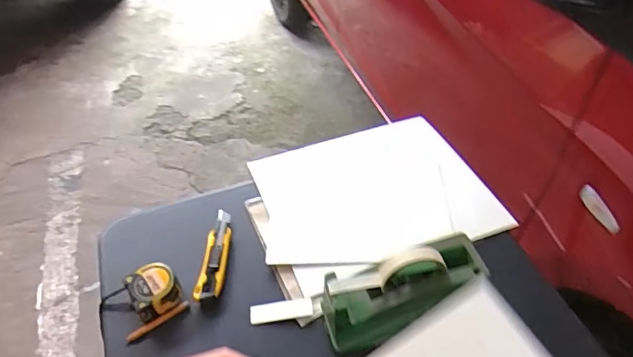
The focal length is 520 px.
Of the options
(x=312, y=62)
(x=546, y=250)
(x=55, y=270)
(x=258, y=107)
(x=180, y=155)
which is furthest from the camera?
(x=312, y=62)

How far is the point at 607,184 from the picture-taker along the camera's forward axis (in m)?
1.11

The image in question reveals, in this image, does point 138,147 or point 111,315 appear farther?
point 138,147

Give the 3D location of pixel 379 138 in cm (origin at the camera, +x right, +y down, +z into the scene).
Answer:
(11.6, -7.4, 95.5)

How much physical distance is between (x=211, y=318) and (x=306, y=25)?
6.955 ft

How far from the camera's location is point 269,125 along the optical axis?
2192 mm

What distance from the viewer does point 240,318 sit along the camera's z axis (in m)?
0.70

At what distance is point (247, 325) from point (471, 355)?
0.38m

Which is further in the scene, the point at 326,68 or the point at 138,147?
the point at 326,68

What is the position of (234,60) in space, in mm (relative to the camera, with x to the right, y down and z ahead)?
(-412, -590, 2584)

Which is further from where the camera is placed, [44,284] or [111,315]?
[44,284]

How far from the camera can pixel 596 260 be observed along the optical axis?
1.22 meters

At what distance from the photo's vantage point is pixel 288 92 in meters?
2.23

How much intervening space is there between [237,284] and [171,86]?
1.91 m

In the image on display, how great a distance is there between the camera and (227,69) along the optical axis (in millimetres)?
2530

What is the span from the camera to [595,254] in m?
1.21

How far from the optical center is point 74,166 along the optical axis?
2025mm

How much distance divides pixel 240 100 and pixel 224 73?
304 millimetres

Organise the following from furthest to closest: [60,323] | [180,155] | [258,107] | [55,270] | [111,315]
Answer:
[258,107], [180,155], [55,270], [60,323], [111,315]

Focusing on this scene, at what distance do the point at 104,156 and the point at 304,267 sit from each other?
5.456 ft

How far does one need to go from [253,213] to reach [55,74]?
208.6 cm

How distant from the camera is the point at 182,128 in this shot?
85.49 inches

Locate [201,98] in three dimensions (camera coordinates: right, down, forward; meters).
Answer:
(-0.520, -0.363, 2.333)
